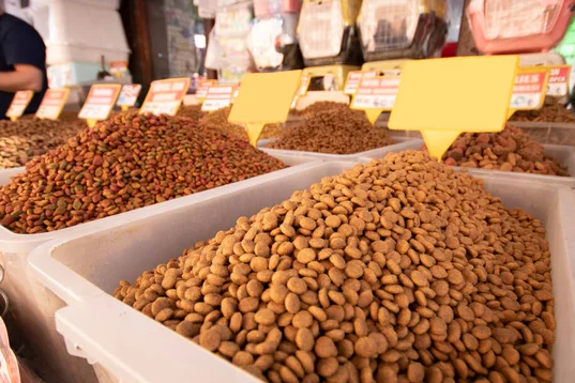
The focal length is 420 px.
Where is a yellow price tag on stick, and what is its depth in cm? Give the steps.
Pixel: (453, 97)
Edges: (389, 120), (514, 78)
Apparent span = √((514 − 389)² + (120 − 78)²) = 132 px
Actual span ≈ 16.5 cm
Distance from the camera = focal length × actual span ÷ apparent span = 420 × 16.5 ÷ 132 = 52.5 cm
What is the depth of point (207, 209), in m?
0.435
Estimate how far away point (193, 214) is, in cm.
42.4
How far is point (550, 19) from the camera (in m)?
0.782
